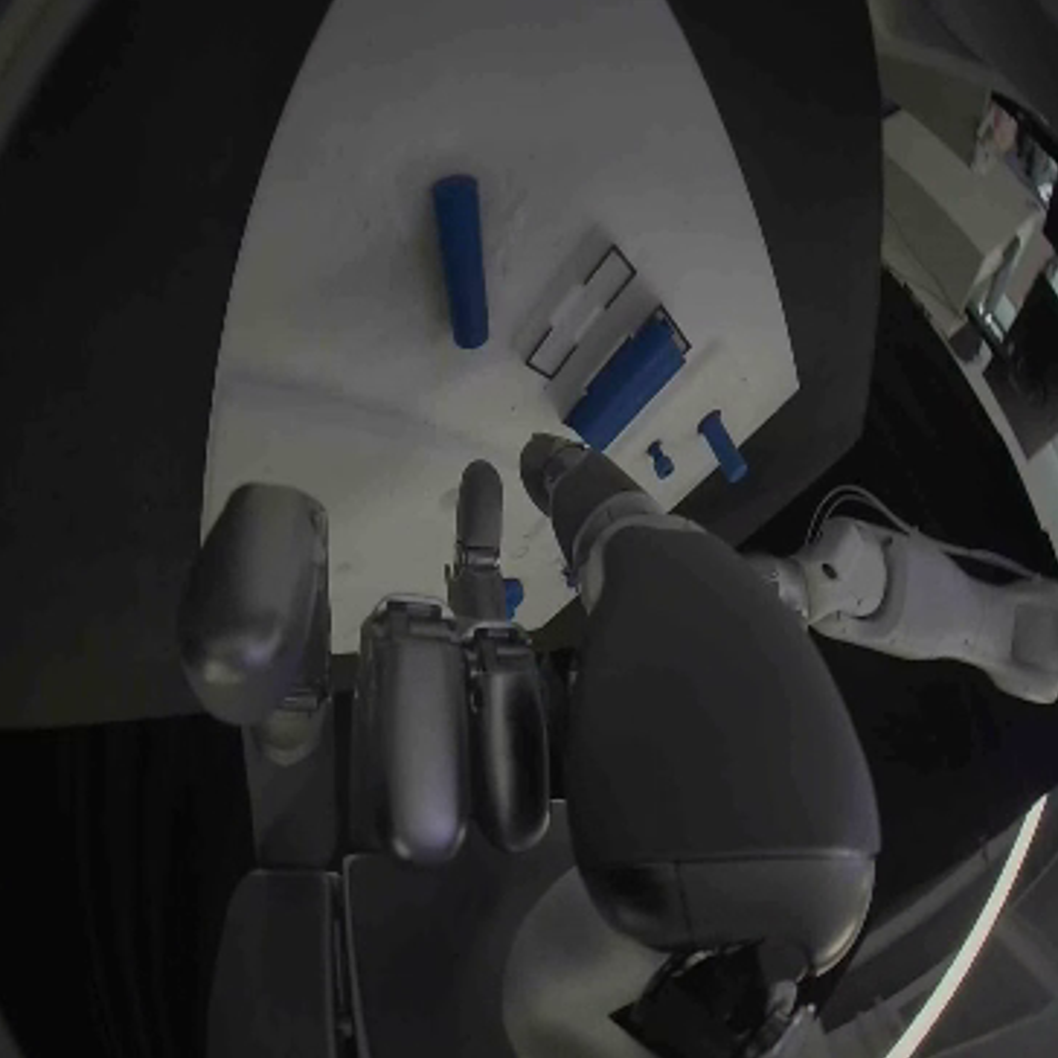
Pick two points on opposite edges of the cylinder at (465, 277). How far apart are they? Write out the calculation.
Physical span ≈ 5.4 cm
Opposite edges: (452, 175), (474, 348)
Span in pixels = √((474 - 452)² + (348 - 175)²) = 174 px
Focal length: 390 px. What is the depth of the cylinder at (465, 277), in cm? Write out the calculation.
Depth = focal length · physical span / span in pixels = 390 · 5.4 / 174 = 12.1 cm
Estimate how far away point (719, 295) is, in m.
0.190
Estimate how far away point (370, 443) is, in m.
0.160
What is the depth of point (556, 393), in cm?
18.6
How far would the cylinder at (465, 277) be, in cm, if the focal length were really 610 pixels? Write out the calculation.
Depth = focal length · physical span / span in pixels = 610 · 5.4 / 174 = 18.9 cm
